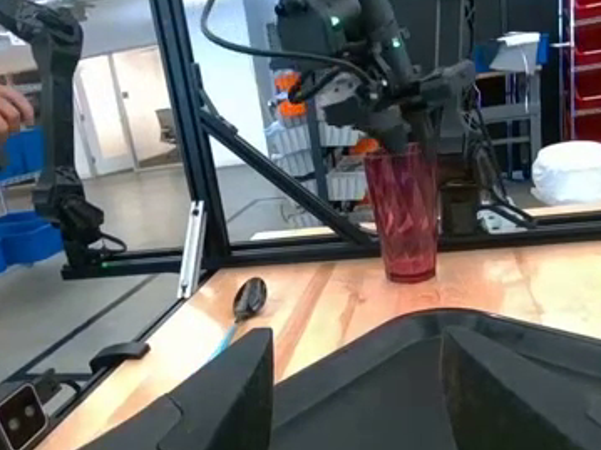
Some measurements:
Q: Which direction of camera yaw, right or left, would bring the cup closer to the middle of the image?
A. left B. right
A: B
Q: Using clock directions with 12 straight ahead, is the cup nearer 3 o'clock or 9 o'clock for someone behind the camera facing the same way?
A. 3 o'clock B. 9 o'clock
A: A
